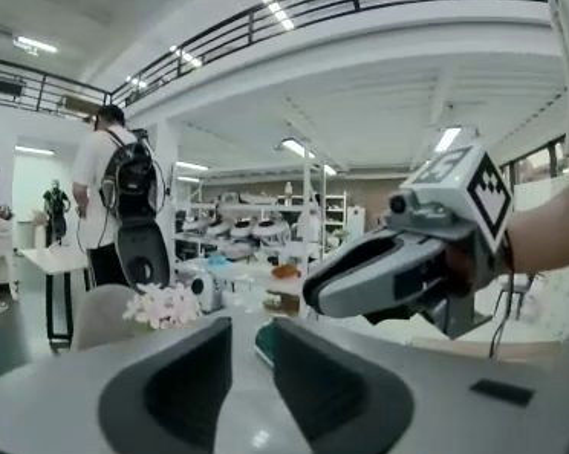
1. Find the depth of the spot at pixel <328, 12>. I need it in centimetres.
About 192.0 centimetres
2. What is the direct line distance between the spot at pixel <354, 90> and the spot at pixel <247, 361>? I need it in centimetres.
About 310.7 centimetres
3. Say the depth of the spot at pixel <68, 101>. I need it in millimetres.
About 3008 millimetres
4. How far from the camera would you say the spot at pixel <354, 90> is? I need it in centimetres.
About 263.6 centimetres
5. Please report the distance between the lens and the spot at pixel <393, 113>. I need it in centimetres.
About 319.0 centimetres
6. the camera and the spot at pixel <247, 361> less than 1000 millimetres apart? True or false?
True
